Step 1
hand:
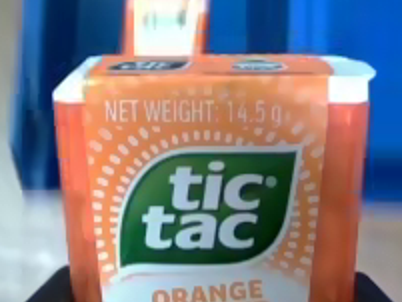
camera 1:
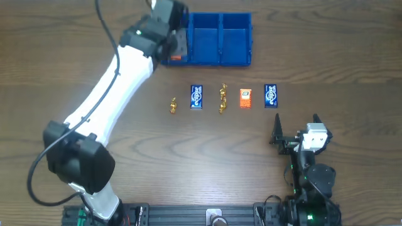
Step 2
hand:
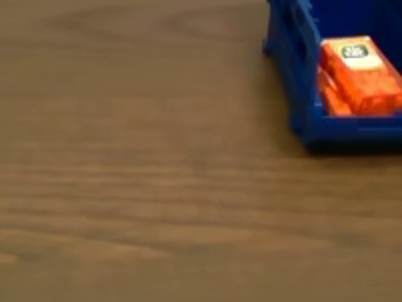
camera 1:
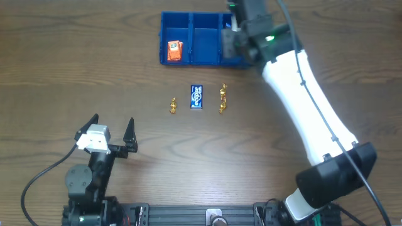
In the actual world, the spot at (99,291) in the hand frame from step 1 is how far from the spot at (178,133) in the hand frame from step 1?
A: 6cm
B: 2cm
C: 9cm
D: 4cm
B
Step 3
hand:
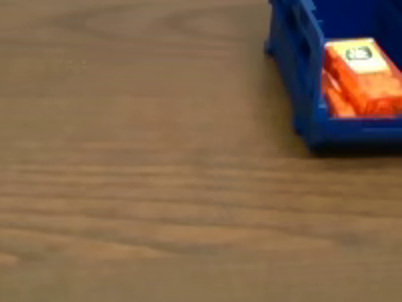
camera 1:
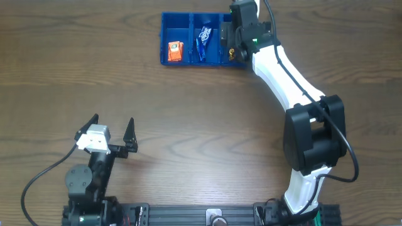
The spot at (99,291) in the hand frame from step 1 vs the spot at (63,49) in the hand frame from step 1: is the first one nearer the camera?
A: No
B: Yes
B
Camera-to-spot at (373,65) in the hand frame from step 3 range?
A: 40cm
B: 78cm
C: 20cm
A
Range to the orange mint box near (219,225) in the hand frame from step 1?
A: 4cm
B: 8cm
B
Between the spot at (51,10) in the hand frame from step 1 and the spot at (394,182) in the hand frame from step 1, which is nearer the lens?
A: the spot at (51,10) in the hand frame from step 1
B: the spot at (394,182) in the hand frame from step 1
A
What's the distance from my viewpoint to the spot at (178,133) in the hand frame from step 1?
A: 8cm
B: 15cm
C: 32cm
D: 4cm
A
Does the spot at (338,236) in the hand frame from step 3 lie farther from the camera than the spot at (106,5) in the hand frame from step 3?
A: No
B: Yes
A
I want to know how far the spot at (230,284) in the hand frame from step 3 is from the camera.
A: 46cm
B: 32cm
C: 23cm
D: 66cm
B
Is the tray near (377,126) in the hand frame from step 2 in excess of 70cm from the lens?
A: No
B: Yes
A
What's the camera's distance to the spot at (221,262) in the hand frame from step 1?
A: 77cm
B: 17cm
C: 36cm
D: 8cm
D
